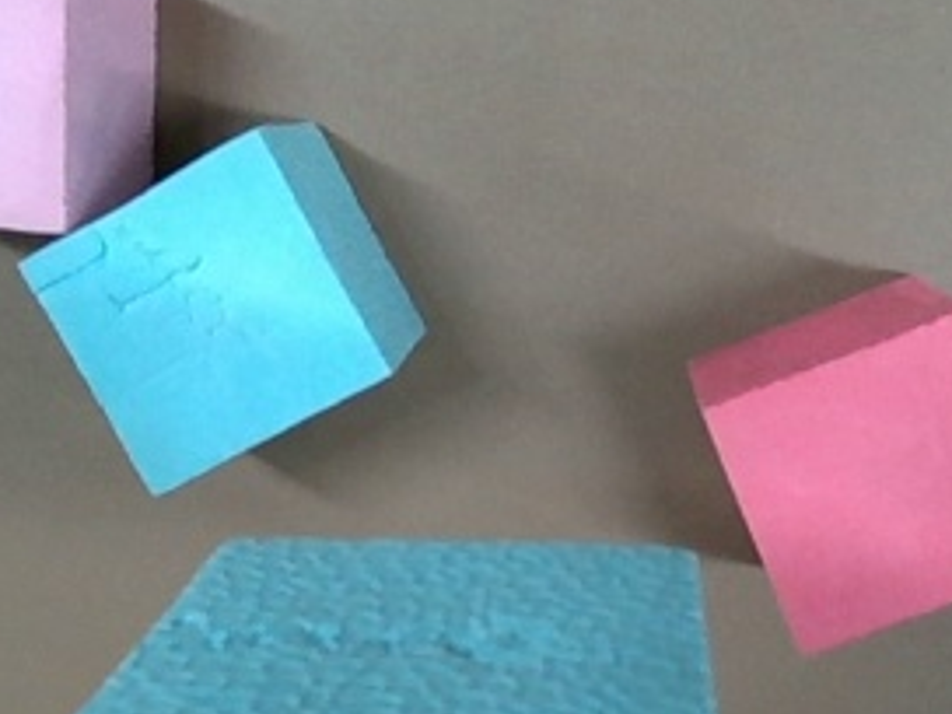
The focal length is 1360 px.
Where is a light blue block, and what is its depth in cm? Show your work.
Position in the image: (236, 302)
Opposite edges: (163, 184), (289, 426)
Size in the image = sqrt((289 - 163)^2 + (426 - 184)^2) = 273 px
Real size: about 5.7 cm
Depth = focal length * real size / size in the image = 1360 * 5.7 / 273 = 28.4 cm
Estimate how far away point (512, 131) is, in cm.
33.3
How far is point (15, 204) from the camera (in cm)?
28.6
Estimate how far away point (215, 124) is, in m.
0.338
